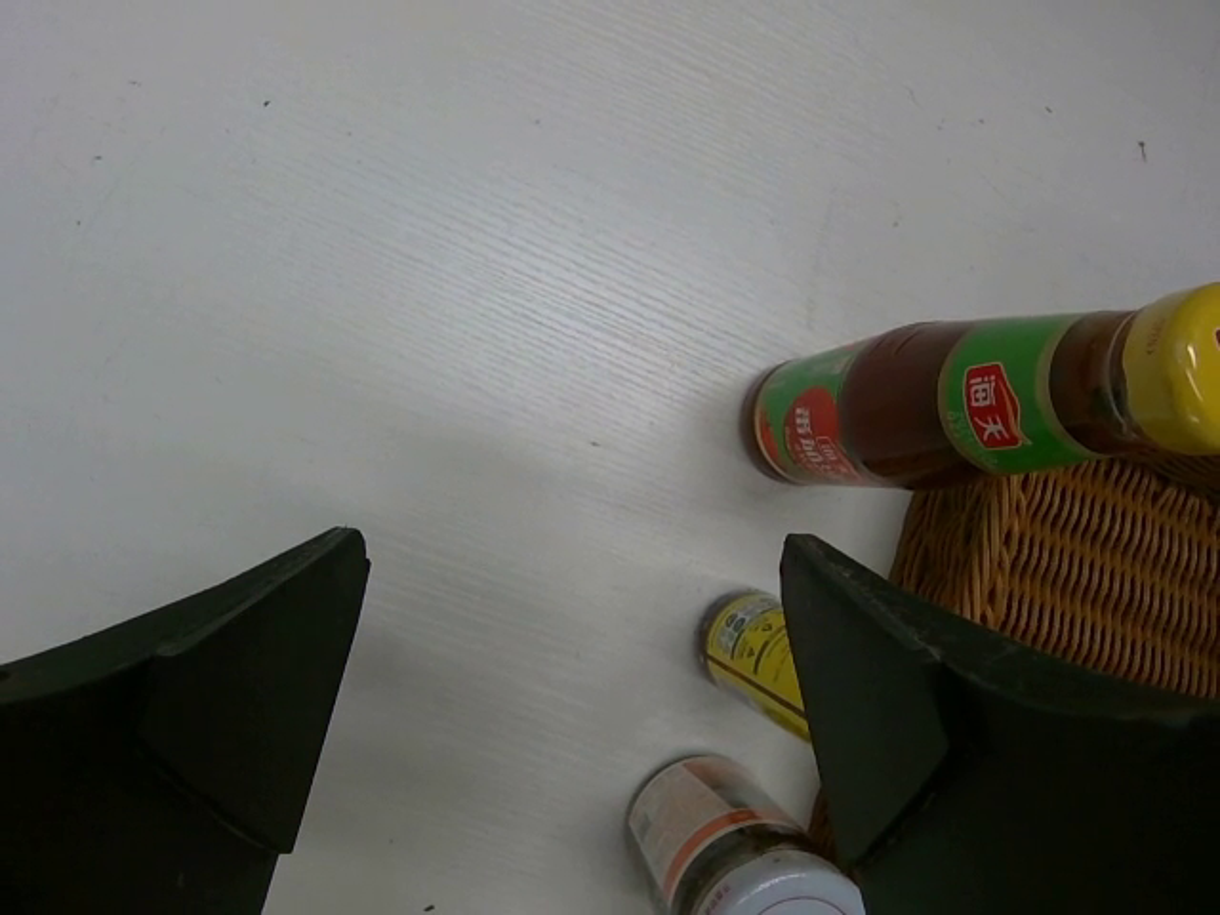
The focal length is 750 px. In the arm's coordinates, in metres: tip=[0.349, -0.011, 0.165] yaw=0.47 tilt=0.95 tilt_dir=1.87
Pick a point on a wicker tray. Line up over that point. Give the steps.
Wicker tray: pixel (1091, 561)
Going straight down, the gripper lands at: (497, 524)
Gap right in the image ≈ 0.274 m
Gap up in the image ≈ -0.018 m
Image right, in the arm's axes = (cos(yaw), sin(yaw)) = (cos(0.47), sin(0.47)) = (0.892, 0.453)
Image up, in the arm's axes = (-sin(yaw), cos(yaw)) = (-0.453, 0.892)
Move = gap right × image right + gap up × image up = 0.274 × (0.892, 0.453) + (-0.018) × (-0.453, 0.892) = (0.253, 0.108) m
Target = tip + move = (0.349, -0.011) + (0.253, 0.108) = (0.602, 0.097) m
Distance to move = √(0.253² + 0.108²) = 0.275 m
Lined up already (within 0.02 m)? 0.275 ≥ 0.02, so no
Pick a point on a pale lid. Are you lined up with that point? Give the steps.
Pale lid: pixel (790, 881)
Going straight down, the gripper lands at: (497, 524)
Gap right in the image ≈ 0.079 m
Gap up in the image ≈ -0.104 m
Image right, in the arm's axes = (cos(yaw), sin(yaw)) = (cos(0.47), sin(0.47)) = (0.892, 0.453)
Image up, in the arm's axes = (-sin(yaw), cos(yaw)) = (-0.453, 0.892)
Move = gap right × image right + gap up × image up = 0.079 × (0.892, 0.453) + (-0.104) × (-0.453, 0.892) = (0.118, -0.057) m
Target = tip + move = (0.349, -0.011) + (0.118, -0.057) = (0.467, -0.068) m
Distance to move = √(0.118² + (-0.057)²) = 0.131 m
Lined up (within 0.02 m)? 0.131 ≥ 0.02, so no
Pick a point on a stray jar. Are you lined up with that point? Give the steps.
Stray jar: pixel (935, 405)
Going straight down, the gripper lands at: (497, 524)
Gap right in the image ≈ 0.104 m
Gap up in the image ≈ 0.036 m
Image right, in the arm's axes = (cos(yaw), sin(yaw)) = (cos(0.47), sin(0.47)) = (0.892, 0.453)
Image up, in the arm's axes = (-sin(yaw), cos(yaw)) = (-0.453, 0.892)
Move = gap right × image right + gap up × image up = 0.104 × (0.892, 0.453) + 0.036 × (-0.453, 0.892) = (0.076, 0.079) m
Target = tip + move = (0.349, -0.011) + (0.076, 0.079) = (0.425, 0.068) m
Distance to move = √(0.076² + 0.079²) = 0.110 m
Lined up (within 0.02 m)? 0.110 ≥ 0.02, so no
